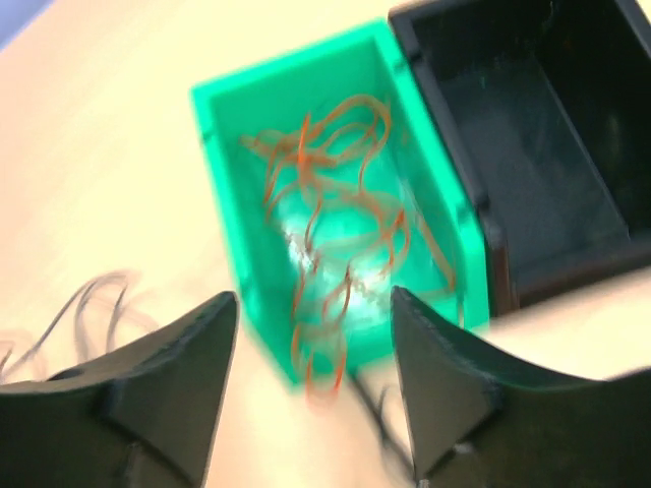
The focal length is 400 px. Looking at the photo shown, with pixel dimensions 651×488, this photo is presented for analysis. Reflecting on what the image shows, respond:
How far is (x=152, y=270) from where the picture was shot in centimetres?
29.2

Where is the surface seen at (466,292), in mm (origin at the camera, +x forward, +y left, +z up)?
(206, -71, -23)

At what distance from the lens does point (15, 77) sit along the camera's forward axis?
0.349 m

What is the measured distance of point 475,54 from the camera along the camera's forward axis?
26.6cm

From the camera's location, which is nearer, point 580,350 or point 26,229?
point 580,350

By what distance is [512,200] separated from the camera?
0.264m

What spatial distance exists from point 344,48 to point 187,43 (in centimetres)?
17.6

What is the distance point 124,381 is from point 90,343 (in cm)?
26.0

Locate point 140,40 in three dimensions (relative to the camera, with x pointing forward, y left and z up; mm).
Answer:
(338, 159, 176)

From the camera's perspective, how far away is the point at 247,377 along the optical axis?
0.870 feet

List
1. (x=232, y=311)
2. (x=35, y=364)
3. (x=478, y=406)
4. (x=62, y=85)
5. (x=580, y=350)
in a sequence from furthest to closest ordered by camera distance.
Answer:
1. (x=62, y=85)
2. (x=35, y=364)
3. (x=580, y=350)
4. (x=232, y=311)
5. (x=478, y=406)

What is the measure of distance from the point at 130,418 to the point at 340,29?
0.317 m

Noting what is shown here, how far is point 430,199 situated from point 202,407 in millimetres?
160

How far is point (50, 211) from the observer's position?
0.315 meters

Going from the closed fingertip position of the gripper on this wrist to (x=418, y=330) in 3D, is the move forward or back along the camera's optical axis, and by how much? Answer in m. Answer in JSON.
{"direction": "back", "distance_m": 0.039}

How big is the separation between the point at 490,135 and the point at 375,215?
97mm

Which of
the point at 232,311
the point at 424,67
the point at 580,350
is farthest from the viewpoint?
the point at 580,350

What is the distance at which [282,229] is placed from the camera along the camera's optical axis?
27.8 centimetres

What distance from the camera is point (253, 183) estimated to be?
0.274 metres

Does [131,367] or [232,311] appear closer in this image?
[131,367]

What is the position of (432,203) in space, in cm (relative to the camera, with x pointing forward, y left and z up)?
(22.1, -5.8, 2.4)

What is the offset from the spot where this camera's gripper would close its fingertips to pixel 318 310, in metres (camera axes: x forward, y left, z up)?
(0.115, 0.001, -0.023)

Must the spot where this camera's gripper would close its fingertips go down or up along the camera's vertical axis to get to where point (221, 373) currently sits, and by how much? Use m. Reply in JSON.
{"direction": "down", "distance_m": 0.021}

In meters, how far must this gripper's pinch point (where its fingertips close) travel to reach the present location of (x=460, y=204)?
0.091

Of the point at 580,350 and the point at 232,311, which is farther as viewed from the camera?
the point at 580,350

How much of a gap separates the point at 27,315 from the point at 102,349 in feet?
0.226

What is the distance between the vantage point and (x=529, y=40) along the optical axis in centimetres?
26.9
